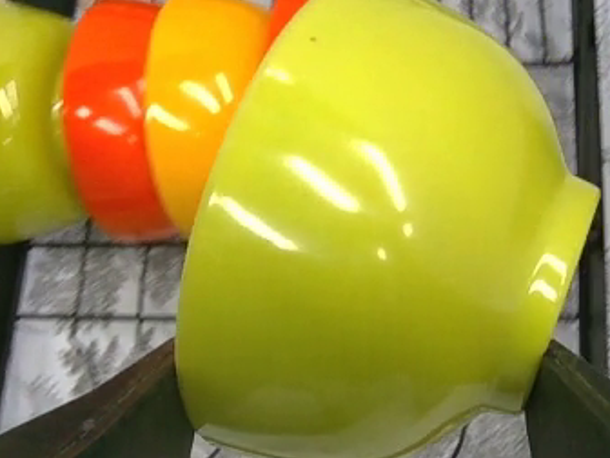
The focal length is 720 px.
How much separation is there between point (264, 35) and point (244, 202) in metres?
0.192

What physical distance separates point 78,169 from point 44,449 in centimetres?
21.9

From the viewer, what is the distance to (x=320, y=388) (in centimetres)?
12.3

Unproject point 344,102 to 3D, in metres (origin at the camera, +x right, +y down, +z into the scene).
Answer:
(0.007, -0.021, 0.118)

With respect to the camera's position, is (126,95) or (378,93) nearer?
(378,93)

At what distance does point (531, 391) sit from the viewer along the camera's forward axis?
13.8 centimetres

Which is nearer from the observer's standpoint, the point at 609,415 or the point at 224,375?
the point at 609,415

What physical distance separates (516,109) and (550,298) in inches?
1.38

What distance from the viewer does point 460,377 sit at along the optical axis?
0.124 meters

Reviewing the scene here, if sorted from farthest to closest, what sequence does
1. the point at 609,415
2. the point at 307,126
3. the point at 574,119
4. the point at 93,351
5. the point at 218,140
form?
the point at 93,351 → the point at 574,119 → the point at 218,140 → the point at 307,126 → the point at 609,415

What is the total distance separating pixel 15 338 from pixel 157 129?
182 mm

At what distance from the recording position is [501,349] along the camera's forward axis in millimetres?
125

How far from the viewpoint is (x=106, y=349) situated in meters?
0.380

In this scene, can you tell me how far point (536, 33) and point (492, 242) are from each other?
0.943 ft

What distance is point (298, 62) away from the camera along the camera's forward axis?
0.396ft

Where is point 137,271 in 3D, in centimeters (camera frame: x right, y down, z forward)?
(-8.8, 2.3, 38.7)

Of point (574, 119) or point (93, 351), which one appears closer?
point (574, 119)

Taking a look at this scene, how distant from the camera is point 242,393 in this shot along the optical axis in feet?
0.414

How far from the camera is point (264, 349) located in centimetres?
12.1

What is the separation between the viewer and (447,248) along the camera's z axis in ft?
0.382

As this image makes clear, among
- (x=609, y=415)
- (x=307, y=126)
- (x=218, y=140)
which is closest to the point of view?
(x=609, y=415)

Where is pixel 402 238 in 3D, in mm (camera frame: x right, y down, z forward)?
(16, 2, 115)

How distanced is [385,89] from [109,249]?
11.82 inches
